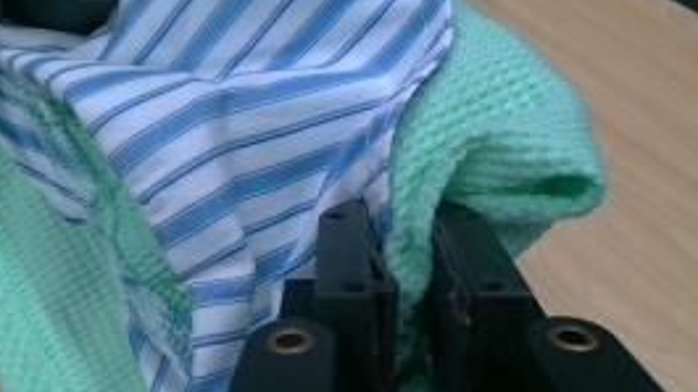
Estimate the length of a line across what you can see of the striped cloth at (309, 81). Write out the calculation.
Real size ≈ 9.6 cm
Edge pixels: (75, 222), (445, 0)
Size in the image = √((445 - 75)² + (222 - 0)²) = 431 px
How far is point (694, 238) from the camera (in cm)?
29.5
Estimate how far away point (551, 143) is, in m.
0.095
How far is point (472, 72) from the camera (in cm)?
10.4
